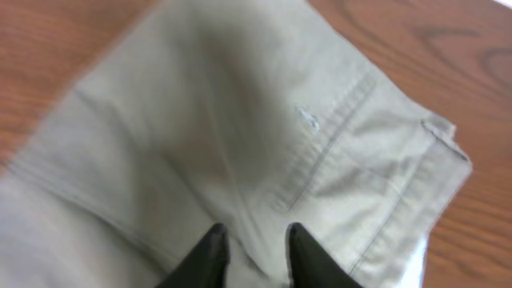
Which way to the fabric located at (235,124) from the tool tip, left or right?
Left, judging by the image.
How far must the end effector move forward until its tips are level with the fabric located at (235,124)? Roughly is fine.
5in.
